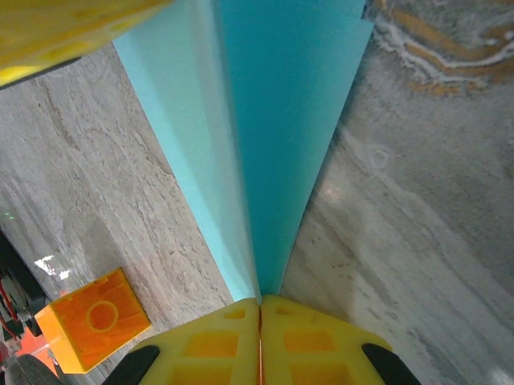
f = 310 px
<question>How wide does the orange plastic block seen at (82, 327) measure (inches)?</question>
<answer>1.2 in</answer>
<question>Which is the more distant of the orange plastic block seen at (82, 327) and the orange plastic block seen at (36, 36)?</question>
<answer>the orange plastic block seen at (82, 327)</answer>
